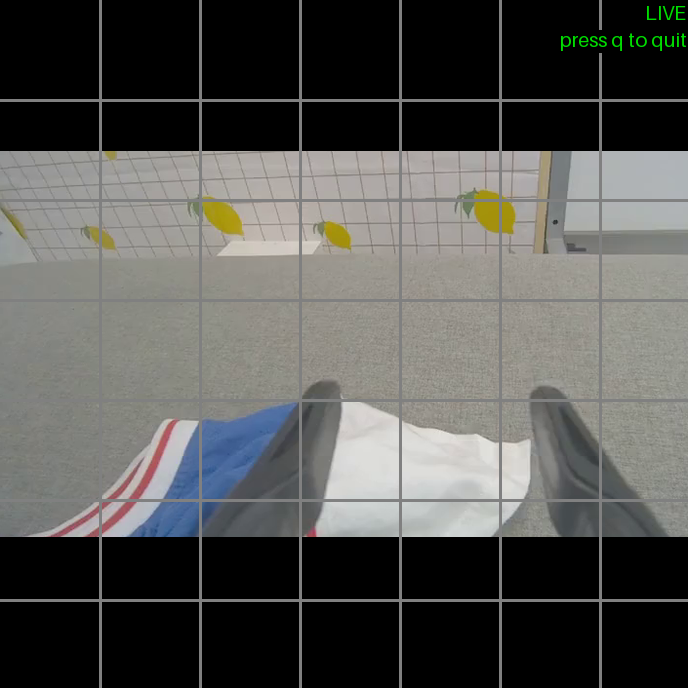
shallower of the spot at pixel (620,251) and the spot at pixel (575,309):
the spot at pixel (575,309)
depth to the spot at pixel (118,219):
109.7 cm
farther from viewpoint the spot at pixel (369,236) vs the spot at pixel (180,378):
the spot at pixel (369,236)
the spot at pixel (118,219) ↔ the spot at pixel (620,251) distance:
107.1 cm
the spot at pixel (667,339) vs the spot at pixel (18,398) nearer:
the spot at pixel (667,339)
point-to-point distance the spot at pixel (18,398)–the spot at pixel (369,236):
68.7 cm
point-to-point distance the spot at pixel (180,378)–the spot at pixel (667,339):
34.1 cm
